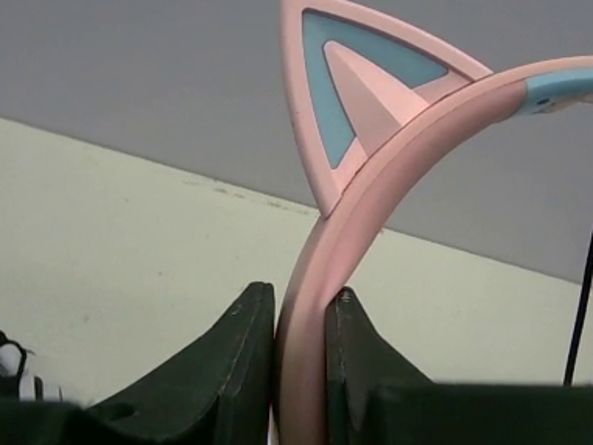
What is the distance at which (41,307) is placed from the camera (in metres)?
0.628

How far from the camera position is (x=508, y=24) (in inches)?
24.71

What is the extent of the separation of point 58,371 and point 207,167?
0.325 m

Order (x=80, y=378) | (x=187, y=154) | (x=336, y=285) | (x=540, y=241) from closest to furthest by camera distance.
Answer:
(x=336, y=285) < (x=80, y=378) < (x=187, y=154) < (x=540, y=241)

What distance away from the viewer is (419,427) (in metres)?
0.033

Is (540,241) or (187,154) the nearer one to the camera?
(187,154)

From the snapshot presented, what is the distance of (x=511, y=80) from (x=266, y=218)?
0.677m

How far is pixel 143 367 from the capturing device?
24.61 inches

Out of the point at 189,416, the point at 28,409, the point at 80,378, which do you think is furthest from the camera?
the point at 80,378

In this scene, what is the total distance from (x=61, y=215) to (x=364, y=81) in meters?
0.631

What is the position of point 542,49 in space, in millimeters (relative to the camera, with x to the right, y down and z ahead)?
(267, -188, 648)

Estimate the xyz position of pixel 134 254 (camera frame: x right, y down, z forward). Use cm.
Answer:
(-18.5, 3.7, 70.6)

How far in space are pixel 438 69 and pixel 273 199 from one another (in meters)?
0.696

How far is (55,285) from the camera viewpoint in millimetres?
648

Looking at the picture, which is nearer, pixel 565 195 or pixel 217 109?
pixel 217 109

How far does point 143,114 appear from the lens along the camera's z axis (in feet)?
2.443

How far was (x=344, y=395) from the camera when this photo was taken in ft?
0.265

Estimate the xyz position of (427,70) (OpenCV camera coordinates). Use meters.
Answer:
(0.032, -0.037, 0.146)

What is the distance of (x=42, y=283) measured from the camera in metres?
0.644

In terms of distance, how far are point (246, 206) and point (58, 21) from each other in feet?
1.024

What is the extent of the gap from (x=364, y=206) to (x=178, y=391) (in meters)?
0.065

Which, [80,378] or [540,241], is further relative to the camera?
[540,241]

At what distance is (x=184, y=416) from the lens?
7.2 cm
